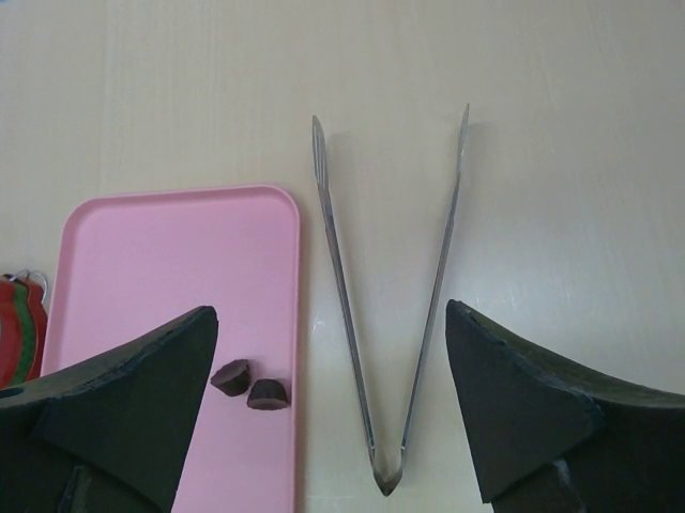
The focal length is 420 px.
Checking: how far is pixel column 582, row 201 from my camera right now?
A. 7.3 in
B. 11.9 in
B. 11.9 in
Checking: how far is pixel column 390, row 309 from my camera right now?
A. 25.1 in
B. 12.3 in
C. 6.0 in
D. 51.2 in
B. 12.3 in
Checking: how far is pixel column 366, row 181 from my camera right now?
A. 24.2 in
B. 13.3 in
B. 13.3 in
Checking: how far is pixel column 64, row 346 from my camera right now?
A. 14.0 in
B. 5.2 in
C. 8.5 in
A. 14.0 in
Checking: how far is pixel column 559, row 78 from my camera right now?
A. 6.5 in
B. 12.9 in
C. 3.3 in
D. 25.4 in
B. 12.9 in
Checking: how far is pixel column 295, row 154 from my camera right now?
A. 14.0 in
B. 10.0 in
A. 14.0 in
